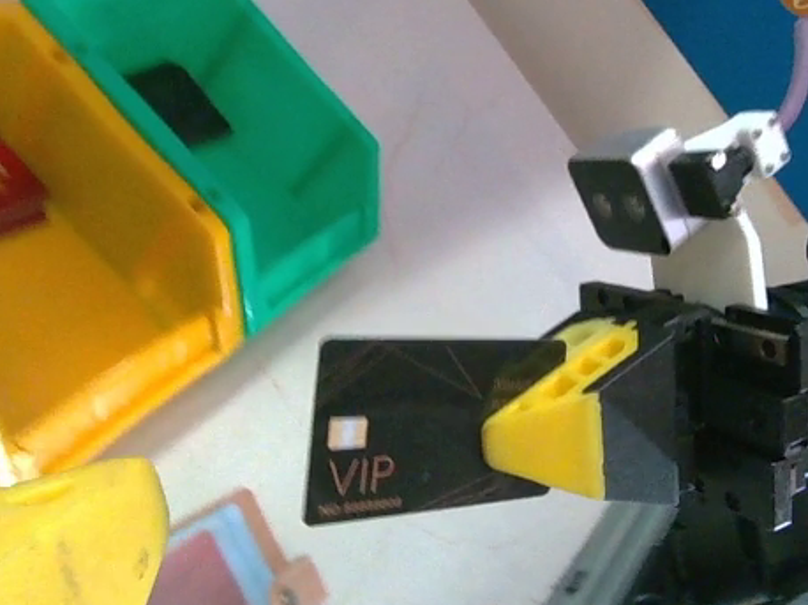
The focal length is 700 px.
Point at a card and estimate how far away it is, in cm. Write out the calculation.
Location: (401, 408)
Opposite edges: (433, 508), (434, 340)
Size in the image = √((434 - 433)² + (508 - 340)²) = 168 px
Real size ≈ 5.2 cm
Distance from the camera = focal length × real size / size in the image = 700 × 5.2 / 168 = 21.7 cm
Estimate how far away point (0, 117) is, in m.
0.33
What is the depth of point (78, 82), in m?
0.30
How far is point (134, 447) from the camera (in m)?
0.31
